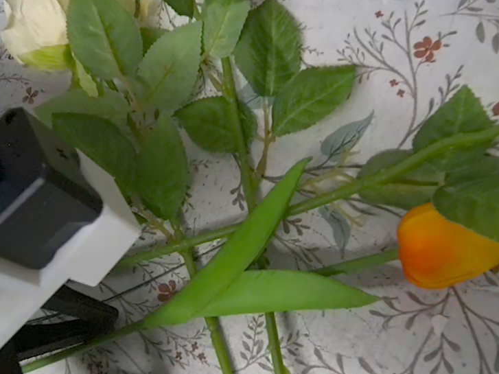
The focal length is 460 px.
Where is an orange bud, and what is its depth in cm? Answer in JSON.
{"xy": [447, 252], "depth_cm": 18.4}
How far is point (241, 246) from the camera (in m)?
0.22
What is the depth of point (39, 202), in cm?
13.0
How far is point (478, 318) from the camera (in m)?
0.21
